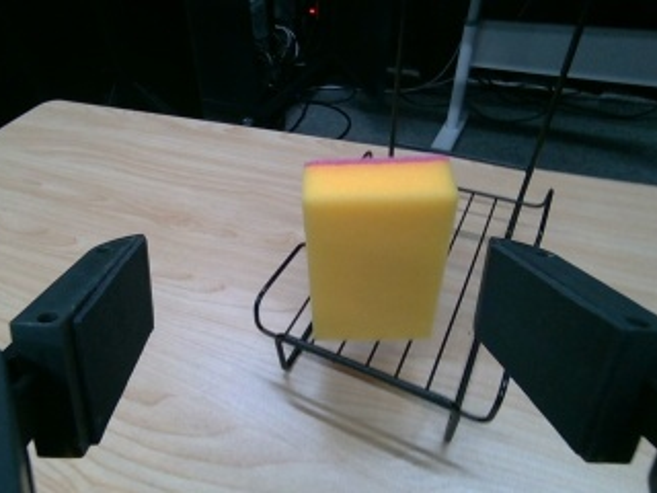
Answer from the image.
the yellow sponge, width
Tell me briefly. It's about 6.6 centimeters across.
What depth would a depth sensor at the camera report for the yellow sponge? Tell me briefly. That's 19.9 centimeters.
